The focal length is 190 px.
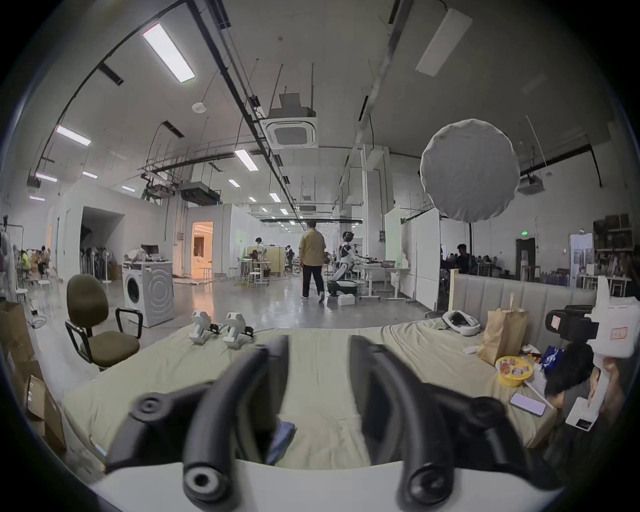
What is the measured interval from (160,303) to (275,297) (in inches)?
105.63

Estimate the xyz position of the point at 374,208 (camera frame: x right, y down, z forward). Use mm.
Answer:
(1940, -1719, 6355)

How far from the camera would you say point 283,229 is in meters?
7.687

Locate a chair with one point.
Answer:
[91,322]

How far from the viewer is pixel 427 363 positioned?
685 millimetres

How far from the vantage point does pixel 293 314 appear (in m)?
3.094

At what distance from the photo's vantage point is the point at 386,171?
20.566ft

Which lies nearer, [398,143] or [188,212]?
[398,143]

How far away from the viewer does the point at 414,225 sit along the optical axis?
374.9 centimetres

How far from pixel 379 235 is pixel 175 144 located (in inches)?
327.20

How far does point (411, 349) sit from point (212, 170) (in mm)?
8796

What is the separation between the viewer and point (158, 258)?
2.061 m

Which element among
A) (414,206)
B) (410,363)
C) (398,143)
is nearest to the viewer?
(410,363)

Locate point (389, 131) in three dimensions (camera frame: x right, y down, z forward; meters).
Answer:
(2.328, -4.170, 5.128)

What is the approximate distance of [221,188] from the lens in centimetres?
704.1

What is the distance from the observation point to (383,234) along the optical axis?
6.269 m

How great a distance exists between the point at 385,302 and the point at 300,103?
5631mm

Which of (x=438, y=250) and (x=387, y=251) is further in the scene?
(x=387, y=251)
